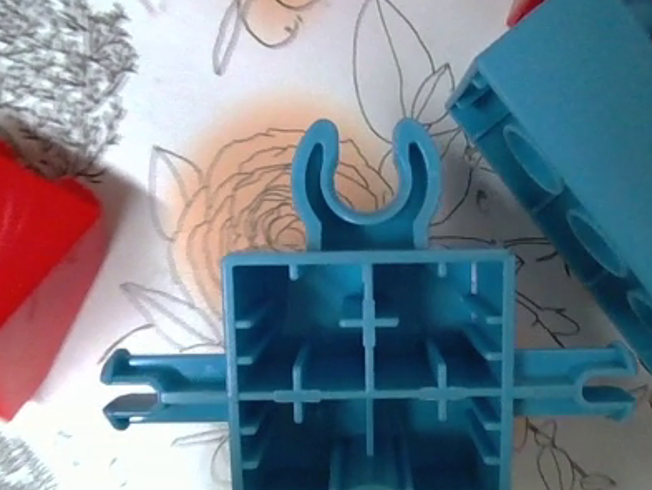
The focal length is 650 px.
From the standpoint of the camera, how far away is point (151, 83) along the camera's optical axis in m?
0.116

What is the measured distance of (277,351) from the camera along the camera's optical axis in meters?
0.078

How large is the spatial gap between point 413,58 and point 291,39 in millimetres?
21

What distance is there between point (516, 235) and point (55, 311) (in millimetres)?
79

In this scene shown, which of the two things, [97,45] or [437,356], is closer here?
[437,356]

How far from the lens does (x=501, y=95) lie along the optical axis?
3.22 inches

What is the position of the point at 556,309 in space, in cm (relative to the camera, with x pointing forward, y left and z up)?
(11.2, -4.1, -1.2)

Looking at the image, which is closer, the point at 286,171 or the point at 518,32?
the point at 518,32

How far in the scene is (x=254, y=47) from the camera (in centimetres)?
11.5

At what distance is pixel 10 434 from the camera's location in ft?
0.390

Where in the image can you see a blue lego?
(370, 377)

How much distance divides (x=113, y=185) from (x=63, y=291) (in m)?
0.021

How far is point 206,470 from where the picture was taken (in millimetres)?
117

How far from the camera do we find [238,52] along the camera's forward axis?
4.52 inches

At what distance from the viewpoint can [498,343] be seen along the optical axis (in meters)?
0.069

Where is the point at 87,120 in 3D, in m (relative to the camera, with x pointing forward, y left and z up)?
(0.117, 0.041, 0.021)

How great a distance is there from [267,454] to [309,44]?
0.232 feet
